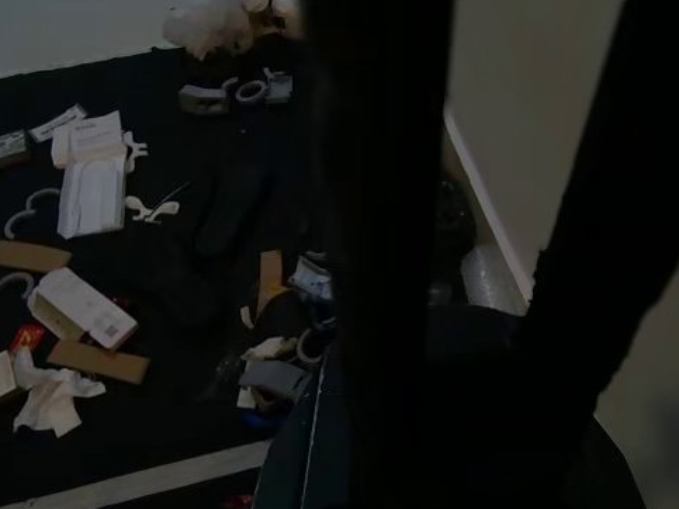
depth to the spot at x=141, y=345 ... 78 centimeters
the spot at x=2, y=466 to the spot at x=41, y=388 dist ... 9 centimeters
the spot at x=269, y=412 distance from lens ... 70 centimeters
